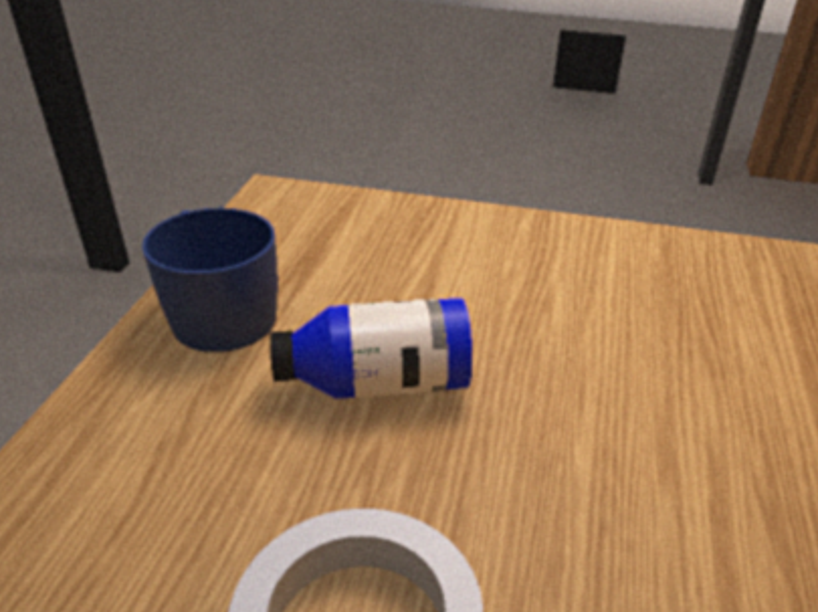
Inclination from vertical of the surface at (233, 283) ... 2 deg
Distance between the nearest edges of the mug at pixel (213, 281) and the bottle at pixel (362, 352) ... 34 millimeters
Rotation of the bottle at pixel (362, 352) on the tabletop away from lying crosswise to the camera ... 7 deg
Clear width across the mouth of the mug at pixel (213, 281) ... 77 millimeters
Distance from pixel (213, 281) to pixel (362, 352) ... 105 millimeters
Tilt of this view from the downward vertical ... 55 deg
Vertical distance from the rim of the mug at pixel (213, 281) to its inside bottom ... 63 millimeters
